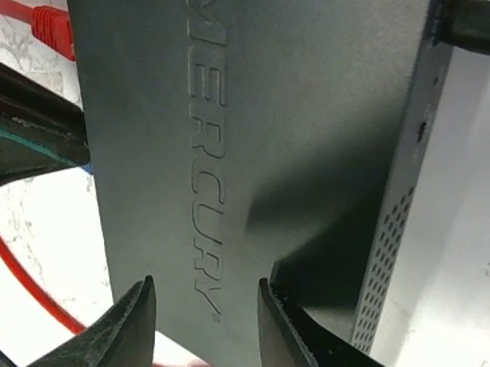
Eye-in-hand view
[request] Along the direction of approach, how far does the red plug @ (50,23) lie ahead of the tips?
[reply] 8.0 cm
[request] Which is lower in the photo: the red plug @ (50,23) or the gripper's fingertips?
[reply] the gripper's fingertips
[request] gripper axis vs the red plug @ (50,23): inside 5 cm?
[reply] no
